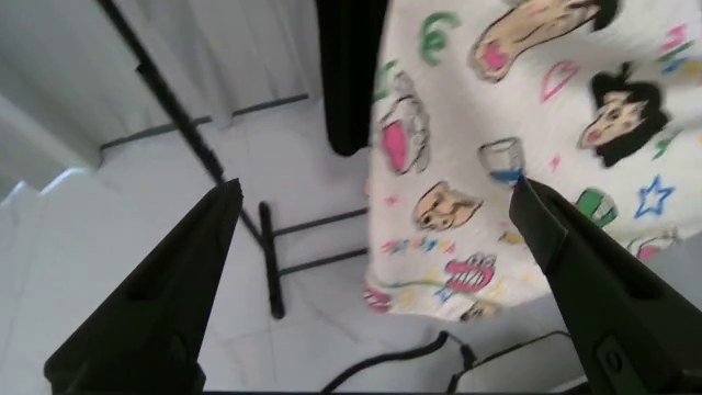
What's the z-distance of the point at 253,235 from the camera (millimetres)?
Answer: About 1019 mm from the camera.
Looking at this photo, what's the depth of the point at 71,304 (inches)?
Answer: Roughly 45.2 in.
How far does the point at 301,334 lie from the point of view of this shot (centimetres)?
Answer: Around 105.0 cm.
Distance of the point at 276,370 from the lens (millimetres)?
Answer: Approximately 1006 mm.
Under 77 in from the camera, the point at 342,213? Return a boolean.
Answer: true
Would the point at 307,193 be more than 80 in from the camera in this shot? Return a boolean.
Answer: false
